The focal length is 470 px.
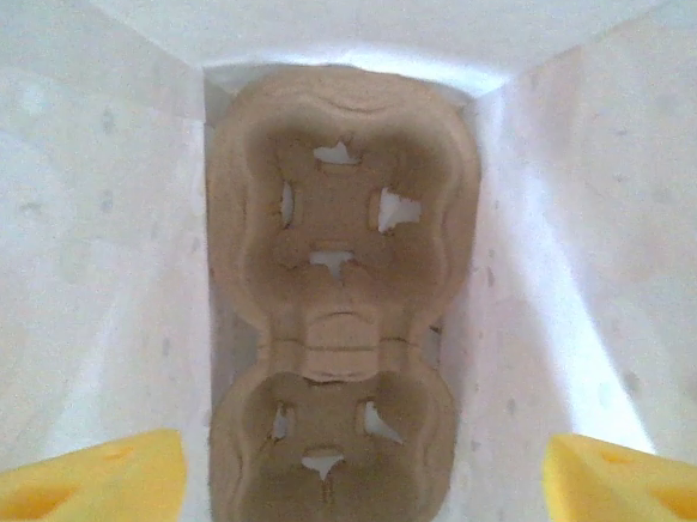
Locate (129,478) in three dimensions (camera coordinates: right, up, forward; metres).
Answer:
(-0.035, -0.034, 0.074)

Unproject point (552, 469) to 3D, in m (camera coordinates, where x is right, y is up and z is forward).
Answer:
(0.039, -0.040, 0.088)

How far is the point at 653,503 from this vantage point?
6.2 centimetres

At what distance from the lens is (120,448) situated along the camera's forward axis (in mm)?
82

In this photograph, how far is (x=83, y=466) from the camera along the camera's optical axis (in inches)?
2.93

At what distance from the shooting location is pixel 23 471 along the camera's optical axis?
7.3 centimetres

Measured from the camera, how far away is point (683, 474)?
70mm

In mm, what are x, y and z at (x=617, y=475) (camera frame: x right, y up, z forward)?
(41, -33, 69)

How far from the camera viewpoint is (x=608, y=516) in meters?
0.068

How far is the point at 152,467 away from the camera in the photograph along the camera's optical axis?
0.081 metres

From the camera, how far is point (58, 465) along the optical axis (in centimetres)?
7.5

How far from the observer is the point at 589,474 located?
0.242 feet
